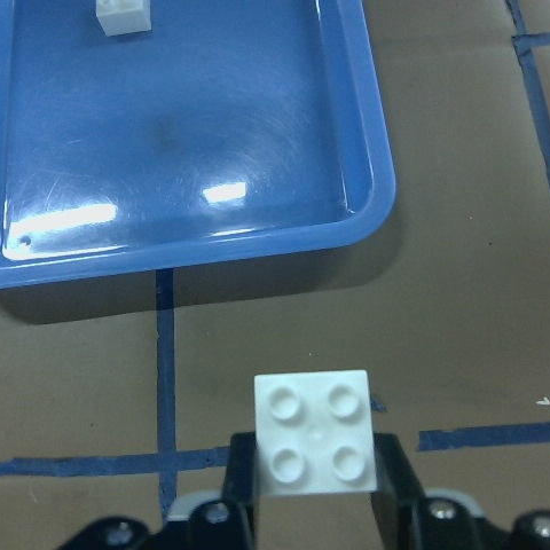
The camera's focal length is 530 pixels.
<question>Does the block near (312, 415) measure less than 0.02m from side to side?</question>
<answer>no</answer>
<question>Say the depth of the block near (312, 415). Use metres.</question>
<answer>0.143m</answer>
